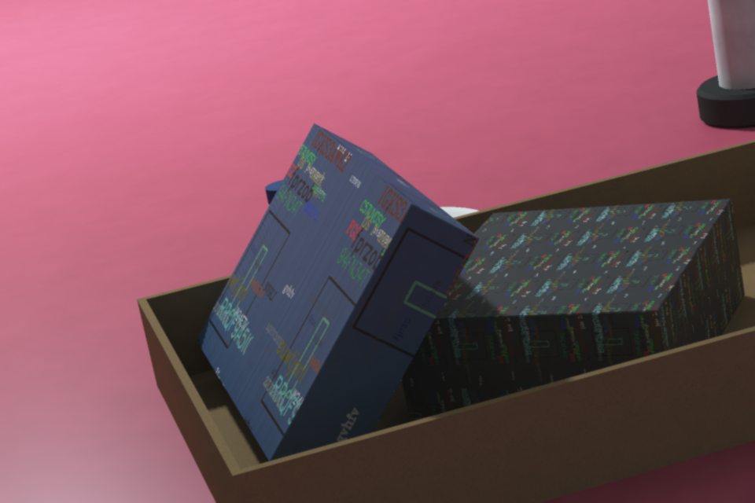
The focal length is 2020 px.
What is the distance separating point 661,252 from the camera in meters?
1.454

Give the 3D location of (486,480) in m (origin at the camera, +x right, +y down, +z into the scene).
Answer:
(0.069, 0.145, 1.277)

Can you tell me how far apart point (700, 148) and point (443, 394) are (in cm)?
65.0

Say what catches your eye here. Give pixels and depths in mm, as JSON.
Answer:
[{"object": "box", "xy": [332, 297], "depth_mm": 1370}]

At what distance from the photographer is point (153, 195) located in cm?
220.0

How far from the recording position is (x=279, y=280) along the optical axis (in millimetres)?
1483

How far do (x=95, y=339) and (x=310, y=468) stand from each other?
1.851 ft

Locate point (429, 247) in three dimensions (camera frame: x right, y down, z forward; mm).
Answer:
(34, -2, 1328)

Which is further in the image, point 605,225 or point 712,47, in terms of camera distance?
point 712,47

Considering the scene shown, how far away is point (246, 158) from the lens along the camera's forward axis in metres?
2.280

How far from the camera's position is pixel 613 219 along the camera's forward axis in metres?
1.548

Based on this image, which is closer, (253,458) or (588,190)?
(253,458)

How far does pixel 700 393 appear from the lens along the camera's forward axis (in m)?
1.301

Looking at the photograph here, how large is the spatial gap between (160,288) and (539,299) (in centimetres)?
56.3

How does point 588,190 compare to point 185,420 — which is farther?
point 588,190

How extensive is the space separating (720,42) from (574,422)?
841 mm

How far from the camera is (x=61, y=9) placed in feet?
11.543

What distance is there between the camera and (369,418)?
1.348m
